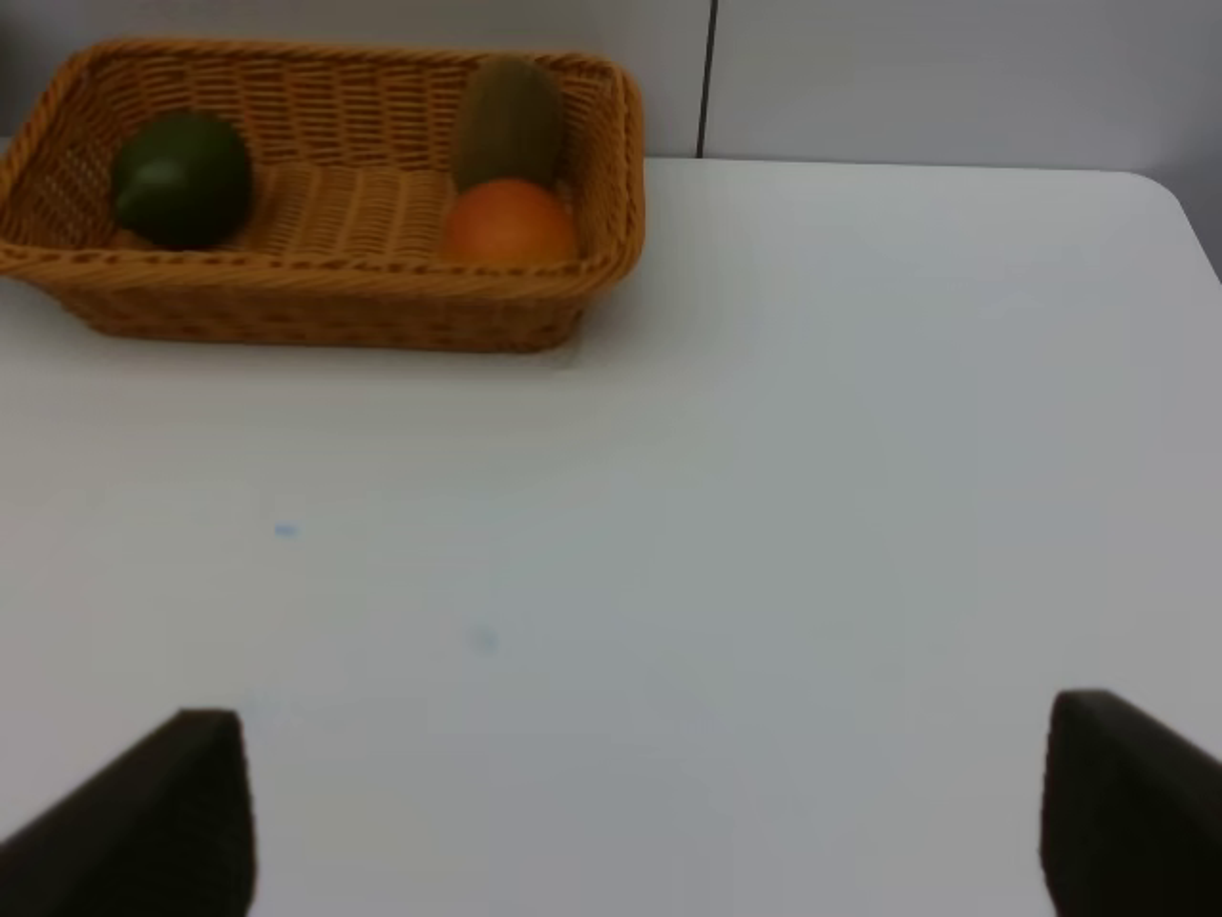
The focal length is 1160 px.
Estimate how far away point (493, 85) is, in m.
0.61
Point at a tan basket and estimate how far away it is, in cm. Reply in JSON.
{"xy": [346, 125], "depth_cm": 65.3}
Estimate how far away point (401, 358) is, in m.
0.56
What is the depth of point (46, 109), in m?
0.58
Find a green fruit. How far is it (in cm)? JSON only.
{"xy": [180, 176], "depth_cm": 56.6}
